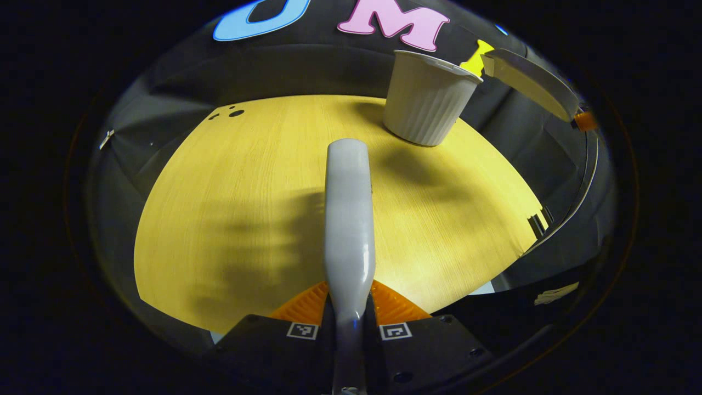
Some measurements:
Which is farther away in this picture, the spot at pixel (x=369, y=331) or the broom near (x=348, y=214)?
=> the broom near (x=348, y=214)
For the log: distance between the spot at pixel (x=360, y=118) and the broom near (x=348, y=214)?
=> around 17.8 inches
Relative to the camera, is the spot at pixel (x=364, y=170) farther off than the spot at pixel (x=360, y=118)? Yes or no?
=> no
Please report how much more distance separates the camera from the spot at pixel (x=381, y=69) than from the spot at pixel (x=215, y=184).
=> around 8.0 inches
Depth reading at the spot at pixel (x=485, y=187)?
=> around 14.1 inches
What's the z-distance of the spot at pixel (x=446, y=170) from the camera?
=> around 14.5 inches
